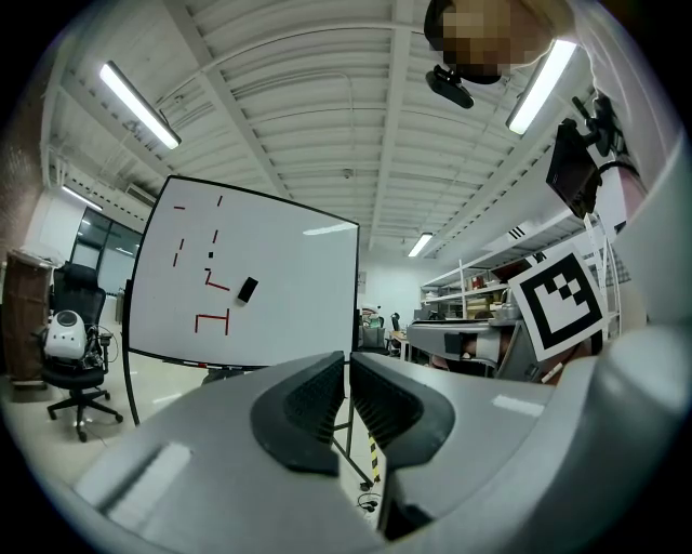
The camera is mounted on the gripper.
How far is the surface at (374,348) from me, looking through this camera?
a. 1.4 m
b. 2.7 m
c. 10.8 m
d. 5.4 m

b. 2.7 m

Tell me if the surface at (222,268) is farther away than the surface at (449,162).
a. Yes
b. No

b. No

Tell me the distance from the camera to the surface at (425,169).
a. 1.9 m
b. 3.2 m

a. 1.9 m

Find which of the surface at (399,197) and the surface at (381,263) lies farther from the camera.
a. the surface at (399,197)
b. the surface at (381,263)

b. the surface at (381,263)

